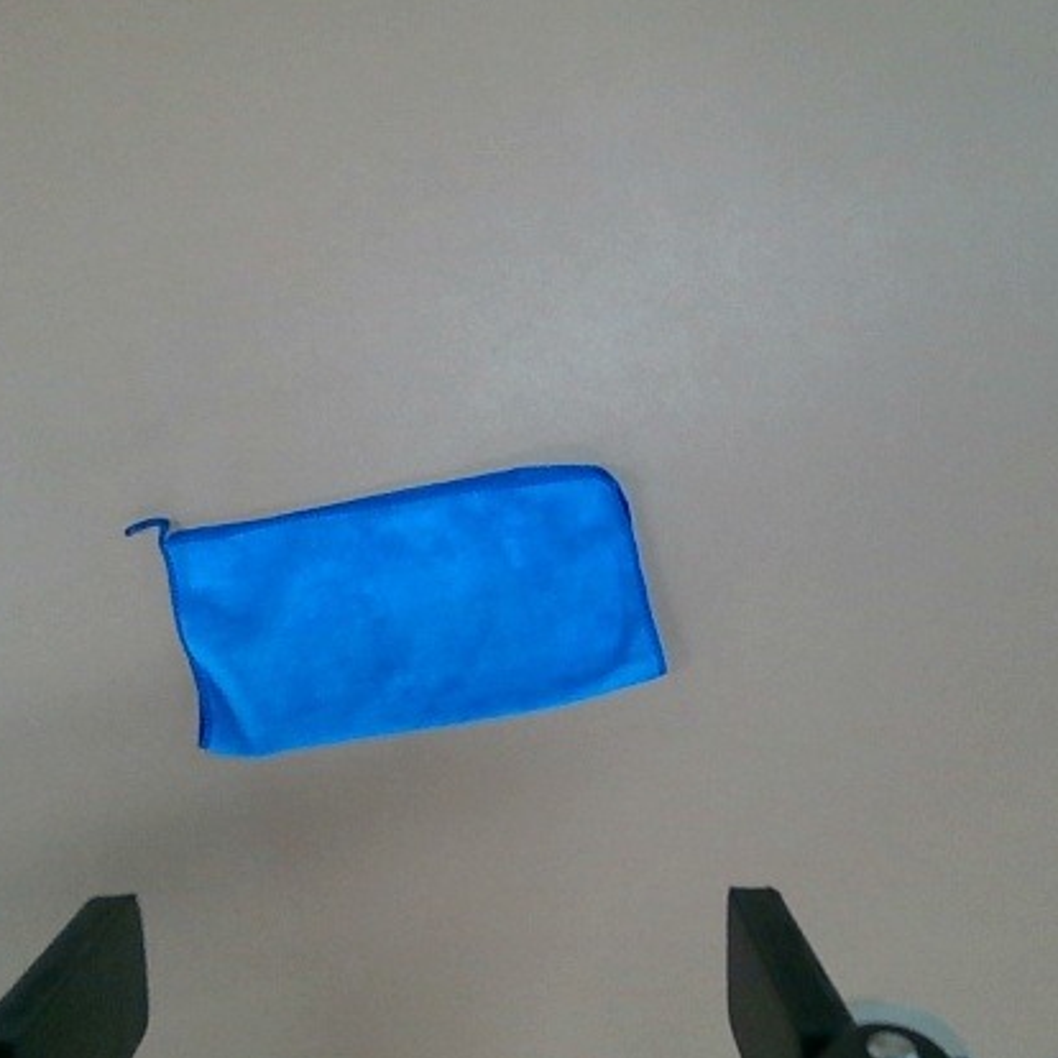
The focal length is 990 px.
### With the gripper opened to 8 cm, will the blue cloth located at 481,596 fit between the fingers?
no

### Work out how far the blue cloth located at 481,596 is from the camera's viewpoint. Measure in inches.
I'd say 24.4 in.

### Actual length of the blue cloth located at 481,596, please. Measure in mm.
Somewhere around 287 mm.

